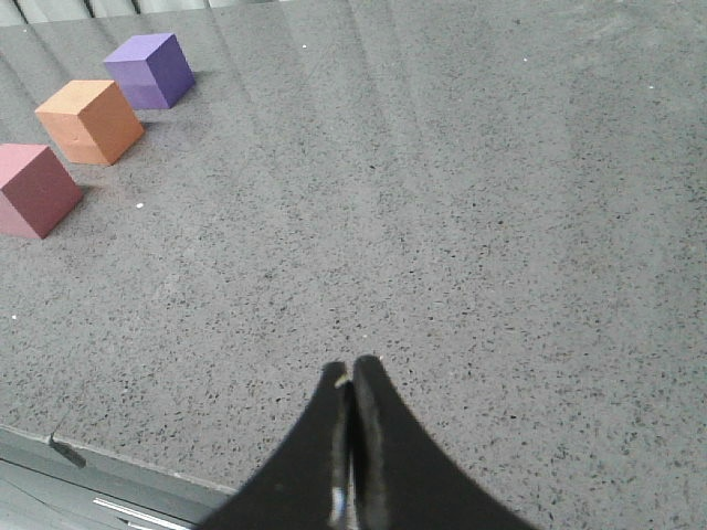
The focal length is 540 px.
Can I get the width of the orange cube at <90, 118>, in centimeters? Answer in JSON. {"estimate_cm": 8}
From the camera, how far is the orange cube at <90, 118>, in centimeters? Answer in JSON. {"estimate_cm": 52}
Depth-wise, which is further back, the purple cube at <150, 71> or the pink cube at <38, 190>? Answer in JSON. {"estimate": "purple cube"}
Any idea how far the pink cube at <38, 190> is from the orange cube at <90, 118>, in centimeters? Answer in JSON. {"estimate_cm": 9}
